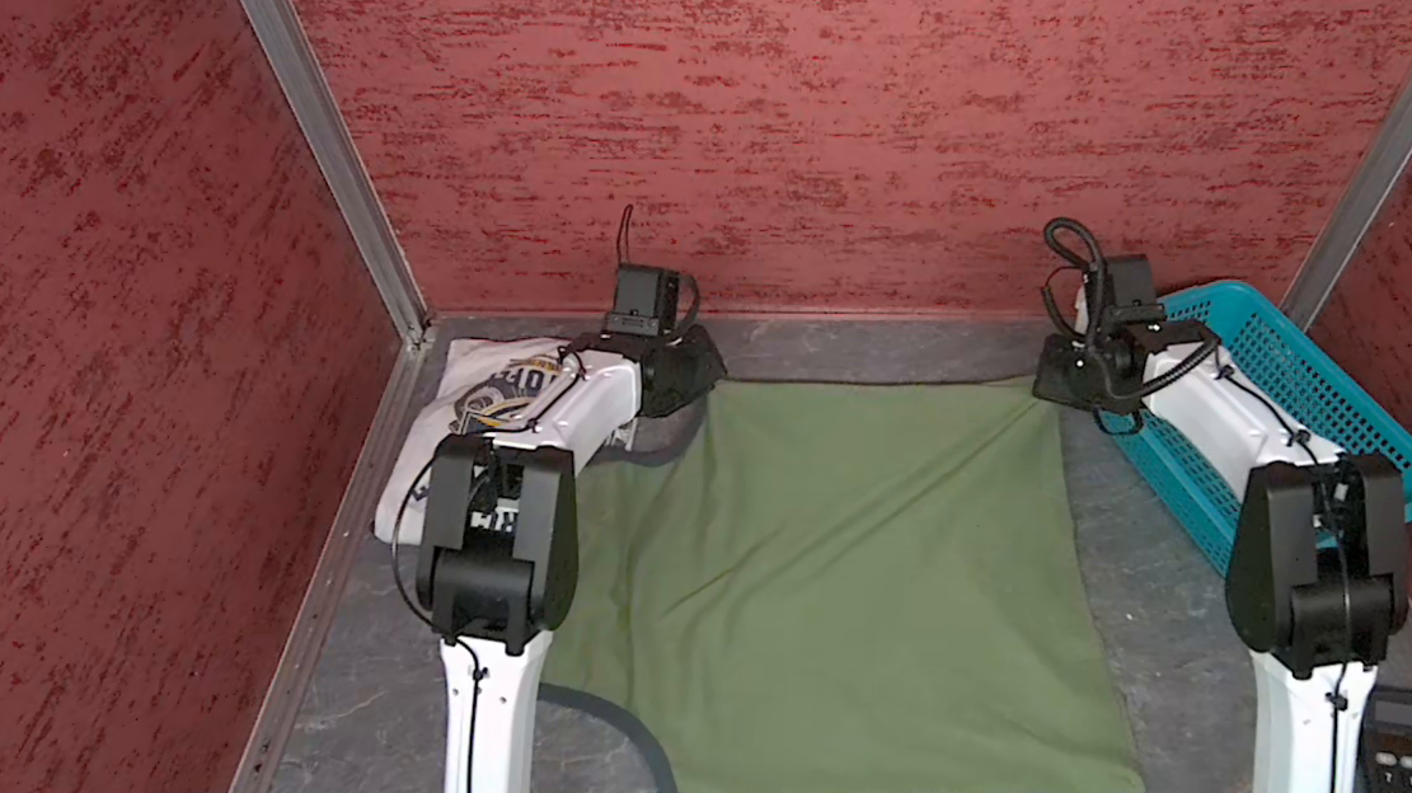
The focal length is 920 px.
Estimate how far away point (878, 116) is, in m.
1.032
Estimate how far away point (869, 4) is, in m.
0.929
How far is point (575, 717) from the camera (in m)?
0.890
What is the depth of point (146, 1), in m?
0.774
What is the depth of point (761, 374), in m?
1.189
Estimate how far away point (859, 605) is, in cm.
96.9
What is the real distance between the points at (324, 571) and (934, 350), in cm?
78.2
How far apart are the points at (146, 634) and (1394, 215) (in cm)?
134.4
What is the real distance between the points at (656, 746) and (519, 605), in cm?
31.3
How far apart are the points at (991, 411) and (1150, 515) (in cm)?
22.2
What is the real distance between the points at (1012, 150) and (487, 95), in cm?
59.6
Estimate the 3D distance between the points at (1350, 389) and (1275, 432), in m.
0.507
